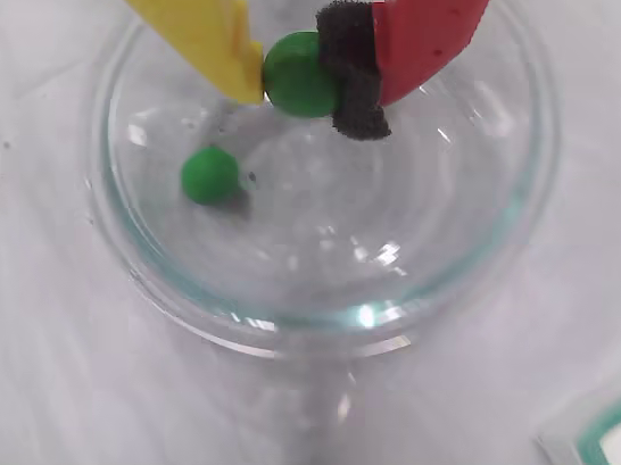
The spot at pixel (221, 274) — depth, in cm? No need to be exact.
18 cm
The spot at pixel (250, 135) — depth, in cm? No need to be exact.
18 cm
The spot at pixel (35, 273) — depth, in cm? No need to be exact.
17 cm
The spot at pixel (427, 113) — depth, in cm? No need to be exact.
20 cm
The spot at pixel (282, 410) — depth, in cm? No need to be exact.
18 cm
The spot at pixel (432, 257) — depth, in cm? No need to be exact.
19 cm
